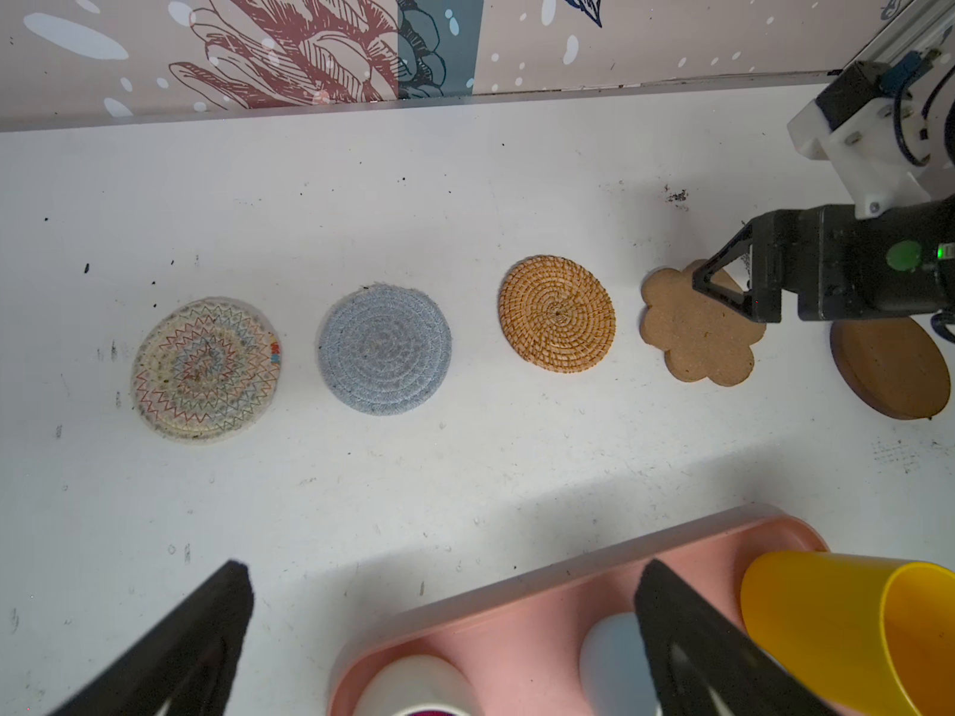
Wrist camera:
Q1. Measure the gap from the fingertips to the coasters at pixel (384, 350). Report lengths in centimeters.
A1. Approx. 24.0 centimeters.

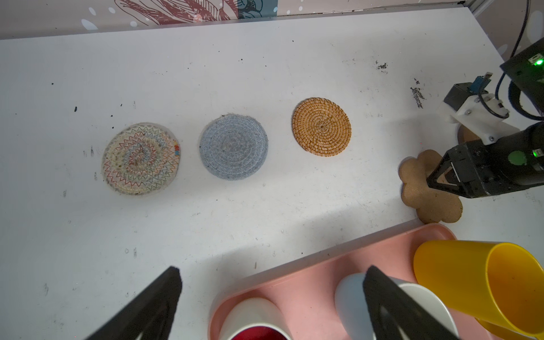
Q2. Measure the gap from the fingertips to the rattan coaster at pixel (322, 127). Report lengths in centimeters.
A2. Approx. 28.2 centimeters.

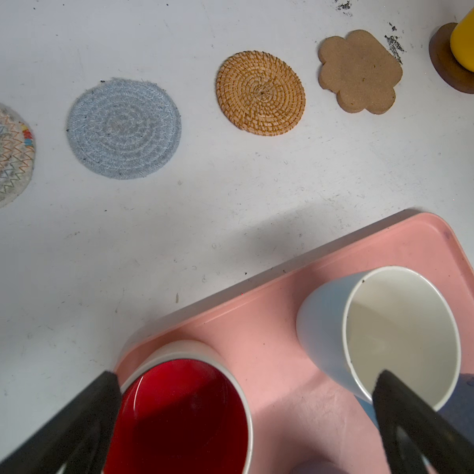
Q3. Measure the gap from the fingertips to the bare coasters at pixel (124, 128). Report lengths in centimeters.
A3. Approx. 25.5 centimeters.

